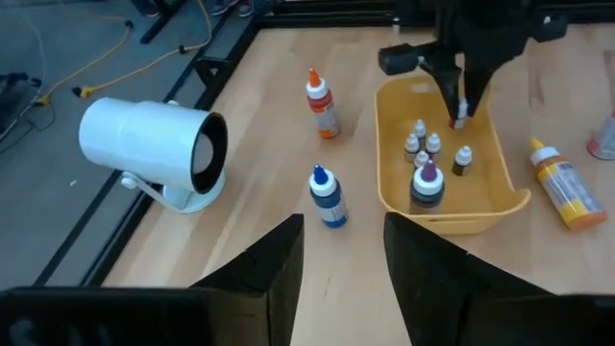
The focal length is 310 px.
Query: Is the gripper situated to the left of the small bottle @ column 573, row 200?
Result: yes
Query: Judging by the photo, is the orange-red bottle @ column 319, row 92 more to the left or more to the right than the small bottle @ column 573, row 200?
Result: left
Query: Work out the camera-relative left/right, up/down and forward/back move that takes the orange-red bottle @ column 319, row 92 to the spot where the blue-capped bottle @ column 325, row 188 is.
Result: 0.4 cm to the right, 12.6 cm down and 8.7 cm back
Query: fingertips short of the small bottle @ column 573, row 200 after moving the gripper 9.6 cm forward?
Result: yes
